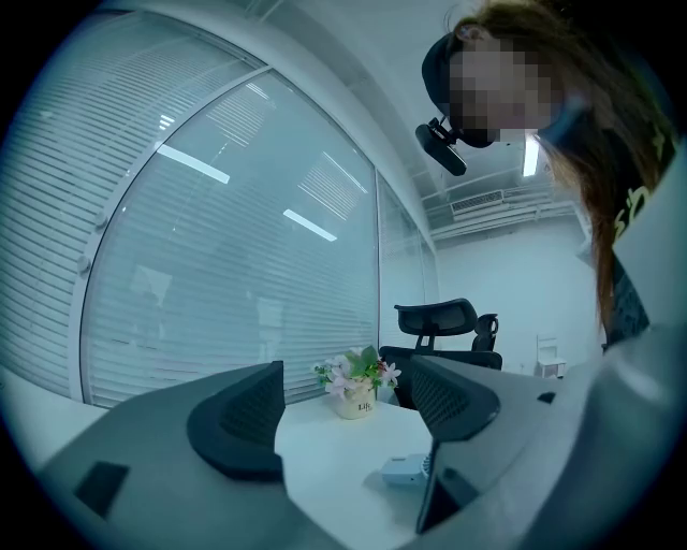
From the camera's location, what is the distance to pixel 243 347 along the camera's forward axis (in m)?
0.367

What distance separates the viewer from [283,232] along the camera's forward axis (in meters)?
0.520

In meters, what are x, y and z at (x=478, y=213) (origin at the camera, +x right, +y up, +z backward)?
(2.237, 1.047, -2.173)

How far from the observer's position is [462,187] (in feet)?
7.627

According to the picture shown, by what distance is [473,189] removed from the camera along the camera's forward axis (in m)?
2.286

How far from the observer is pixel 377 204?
44.14 inches

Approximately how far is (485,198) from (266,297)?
10.936 feet

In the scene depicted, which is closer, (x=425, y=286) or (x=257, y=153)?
(x=257, y=153)

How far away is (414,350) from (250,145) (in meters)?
0.968

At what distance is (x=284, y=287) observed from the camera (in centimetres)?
49.8

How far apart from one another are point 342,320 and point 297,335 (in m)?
0.226

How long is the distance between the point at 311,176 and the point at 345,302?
588 millimetres

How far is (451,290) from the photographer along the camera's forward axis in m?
2.567

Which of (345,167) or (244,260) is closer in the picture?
(244,260)

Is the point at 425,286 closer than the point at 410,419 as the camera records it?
No

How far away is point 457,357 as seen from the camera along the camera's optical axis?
0.454 metres

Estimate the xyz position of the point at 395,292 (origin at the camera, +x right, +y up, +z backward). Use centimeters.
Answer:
(35.6, -12.3, -111.0)

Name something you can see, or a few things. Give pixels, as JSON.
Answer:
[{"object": "fan", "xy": [408, 471]}]
